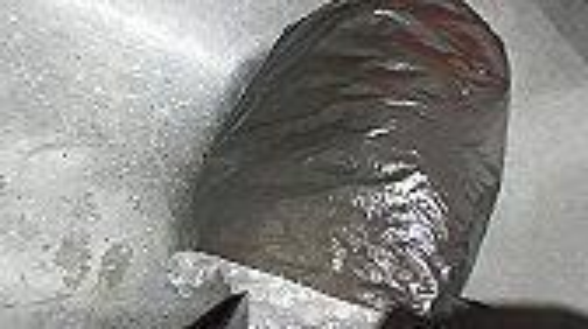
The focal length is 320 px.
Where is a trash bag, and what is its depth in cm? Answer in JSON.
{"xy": [348, 187], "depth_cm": 19.6}
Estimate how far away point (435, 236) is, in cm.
19.3
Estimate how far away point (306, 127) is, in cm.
22.8
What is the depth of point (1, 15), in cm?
27.4
